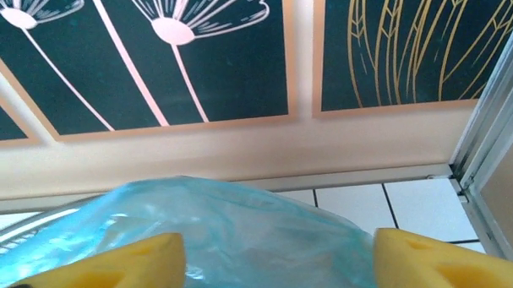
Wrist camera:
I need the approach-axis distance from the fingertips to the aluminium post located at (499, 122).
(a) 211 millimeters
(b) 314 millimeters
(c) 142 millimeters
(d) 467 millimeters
b
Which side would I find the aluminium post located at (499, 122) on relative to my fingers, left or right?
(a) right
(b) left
a
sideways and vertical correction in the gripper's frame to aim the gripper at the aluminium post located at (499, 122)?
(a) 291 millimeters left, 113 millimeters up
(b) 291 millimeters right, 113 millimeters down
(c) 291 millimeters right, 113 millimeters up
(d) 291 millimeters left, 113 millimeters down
b
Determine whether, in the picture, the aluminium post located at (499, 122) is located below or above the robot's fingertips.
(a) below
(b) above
b
